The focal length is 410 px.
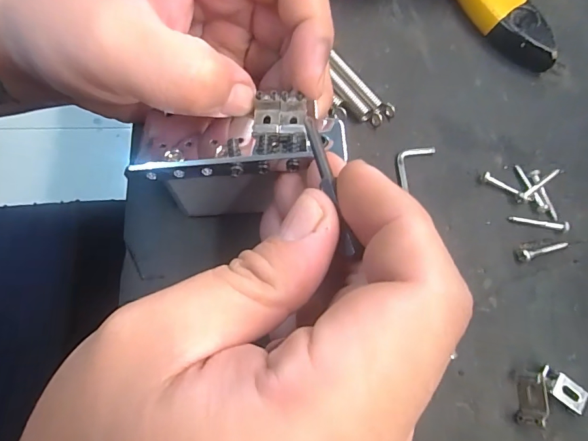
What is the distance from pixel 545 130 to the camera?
216 millimetres

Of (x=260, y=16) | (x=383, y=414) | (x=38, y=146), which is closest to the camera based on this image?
(x=383, y=414)

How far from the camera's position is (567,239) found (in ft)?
0.65

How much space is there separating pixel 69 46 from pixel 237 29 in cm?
7.0

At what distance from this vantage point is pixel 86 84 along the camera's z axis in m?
0.15

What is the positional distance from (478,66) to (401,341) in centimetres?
20.9

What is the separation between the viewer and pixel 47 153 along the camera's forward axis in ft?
3.58

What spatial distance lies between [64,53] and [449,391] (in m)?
0.20

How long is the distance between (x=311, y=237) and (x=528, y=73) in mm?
196

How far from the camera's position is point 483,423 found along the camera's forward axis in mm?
170

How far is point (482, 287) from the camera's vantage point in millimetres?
187

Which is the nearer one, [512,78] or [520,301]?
[520,301]

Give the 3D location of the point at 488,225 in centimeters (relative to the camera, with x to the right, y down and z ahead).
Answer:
(9.5, 0.2, 19.9)

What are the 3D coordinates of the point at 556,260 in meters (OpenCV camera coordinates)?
(0.126, 0.019, 0.194)

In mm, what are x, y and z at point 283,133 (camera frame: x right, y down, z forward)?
(-4, -33, 153)

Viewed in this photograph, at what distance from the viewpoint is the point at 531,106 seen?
0.22 metres

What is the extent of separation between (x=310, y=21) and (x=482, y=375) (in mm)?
161

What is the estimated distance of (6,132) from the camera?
1.03 m

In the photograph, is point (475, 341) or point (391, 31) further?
point (391, 31)

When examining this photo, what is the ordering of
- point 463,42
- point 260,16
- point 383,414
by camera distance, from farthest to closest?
point 463,42
point 260,16
point 383,414

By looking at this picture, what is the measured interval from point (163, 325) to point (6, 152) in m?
1.22

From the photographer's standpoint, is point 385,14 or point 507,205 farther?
point 385,14

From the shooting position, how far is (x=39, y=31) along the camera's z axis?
5.59 inches
